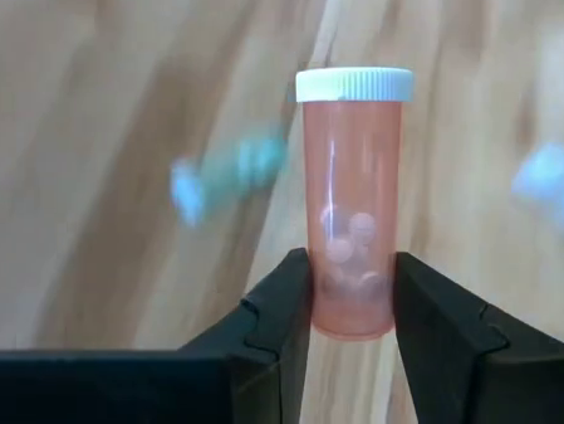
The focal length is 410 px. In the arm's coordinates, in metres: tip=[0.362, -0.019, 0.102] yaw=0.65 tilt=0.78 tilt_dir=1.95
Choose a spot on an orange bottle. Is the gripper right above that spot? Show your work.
Orange bottle: at (353, 210)
Going straight down, the gripper lands at: (357, 272)
Offset right in the image ≈ -0.008 m
Offset up in the image ≈ 0.010 m
Image right, in the arm's axes = (cos(yaw), sin(yaw)) = (cos(0.65), sin(0.65)) = (0.796, 0.605)
Image up, in the arm's axes = (-sin(yaw), cos(yaw)) = (-0.605, 0.796)
Move = offset right × image right + offset up × image up = -0.008 × (0.796, 0.605) + 0.010 × (-0.605, 0.796) = (-0.012, 0.003) m
New position = tip + move = (0.362, -0.019) + (-0.012, 0.003) = (0.350, -0.016) m
Distance to move = √((-0.012)² + 0.003²) = 0.012 m
Lined up (within 0.02 m)? 0.012 < 0.02, so yes
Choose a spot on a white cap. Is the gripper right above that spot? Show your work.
White cap: at (354, 84)
Going straight down, the gripper lands at: (357, 272)
Offset right in the image ≈ -0.013 m
Offset up in the image ≈ 0.031 m
Image right, in the arm's axes = (cos(yaw), sin(yaw)) = (cos(0.65), sin(0.65)) = (0.796, 0.605)
Image up, in the arm's axes = (-sin(yaw), cos(yaw)) = (-0.605, 0.796)
Move = offset right × image right + offset up × image up = -0.013 × (0.796, 0.605) + 0.031 × (-0.605, 0.796) = (-0.029, 0.017) m
New position = tip + move = (0.362, -0.019) + (-0.029, 0.017) = (0.333, -0.002) m
Distance to move = √((-0.029)² + 0.017²) = 0.034 m
Lined up (within 0.02 m)? 0.034 ≥ 0.02, so no
